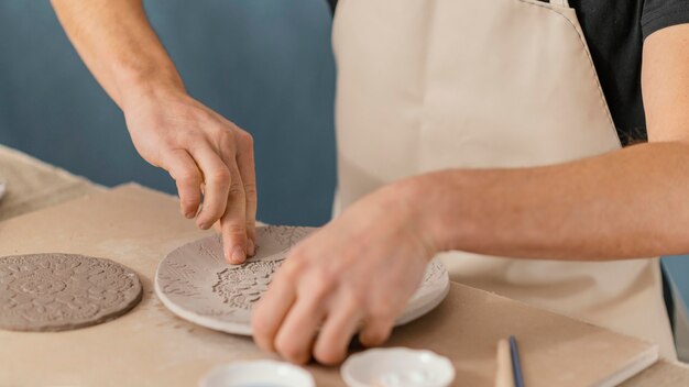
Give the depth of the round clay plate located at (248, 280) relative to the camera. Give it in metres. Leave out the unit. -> 1.30
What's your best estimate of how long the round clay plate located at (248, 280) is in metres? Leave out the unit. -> 0.24
